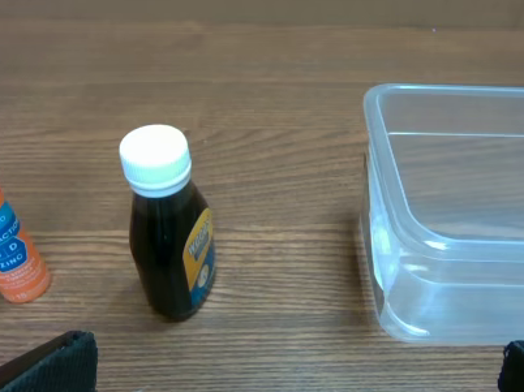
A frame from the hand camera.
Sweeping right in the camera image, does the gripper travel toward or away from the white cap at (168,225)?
away from
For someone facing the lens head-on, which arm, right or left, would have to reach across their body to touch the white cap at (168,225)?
left
